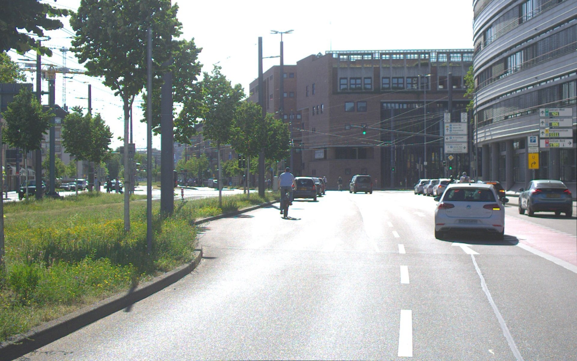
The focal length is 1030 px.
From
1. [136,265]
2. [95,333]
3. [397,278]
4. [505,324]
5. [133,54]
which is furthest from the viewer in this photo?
[133,54]

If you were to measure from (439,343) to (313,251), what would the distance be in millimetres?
11171

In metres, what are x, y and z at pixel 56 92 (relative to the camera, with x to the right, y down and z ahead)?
(-14.36, -5.24, 64.28)

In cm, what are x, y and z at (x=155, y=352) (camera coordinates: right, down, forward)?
(-109, 144, 853)

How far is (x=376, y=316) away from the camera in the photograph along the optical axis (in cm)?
1088

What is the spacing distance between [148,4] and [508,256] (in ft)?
29.8

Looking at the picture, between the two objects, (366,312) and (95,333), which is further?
(366,312)

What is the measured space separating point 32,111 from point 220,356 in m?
51.0

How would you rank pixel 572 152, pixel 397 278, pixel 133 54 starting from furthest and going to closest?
pixel 572 152 > pixel 133 54 > pixel 397 278

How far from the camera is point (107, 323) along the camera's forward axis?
33.0 ft

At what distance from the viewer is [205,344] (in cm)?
899

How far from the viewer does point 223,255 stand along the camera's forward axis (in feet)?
62.0

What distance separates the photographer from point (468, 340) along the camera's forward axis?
31.4 feet

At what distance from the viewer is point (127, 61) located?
71.1ft

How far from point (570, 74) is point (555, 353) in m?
58.5

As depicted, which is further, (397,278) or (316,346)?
(397,278)

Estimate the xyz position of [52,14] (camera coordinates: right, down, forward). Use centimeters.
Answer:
(-242, -167, 1065)

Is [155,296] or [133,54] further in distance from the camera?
[133,54]

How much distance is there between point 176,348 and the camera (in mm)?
8655

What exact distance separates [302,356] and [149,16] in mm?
14764

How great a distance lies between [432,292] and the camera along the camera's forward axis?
1356 cm

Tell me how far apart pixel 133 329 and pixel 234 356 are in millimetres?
1586

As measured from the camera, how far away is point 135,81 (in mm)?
22016
